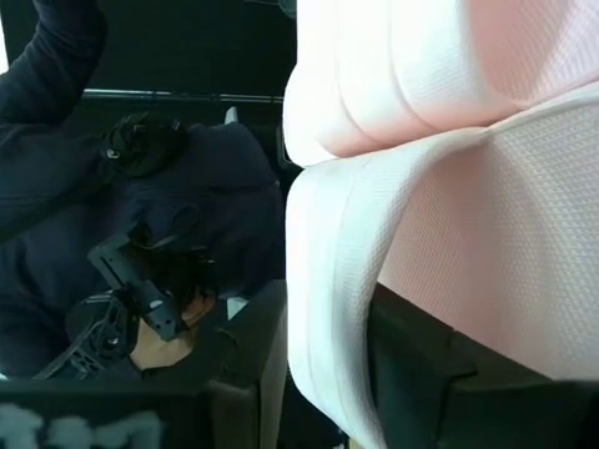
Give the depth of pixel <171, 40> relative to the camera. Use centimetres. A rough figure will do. 189 cm
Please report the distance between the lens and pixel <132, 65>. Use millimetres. 1856 mm
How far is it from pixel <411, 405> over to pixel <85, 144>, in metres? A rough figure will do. 0.74 m
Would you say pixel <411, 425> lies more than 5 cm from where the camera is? yes
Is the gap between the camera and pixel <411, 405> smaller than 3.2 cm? no
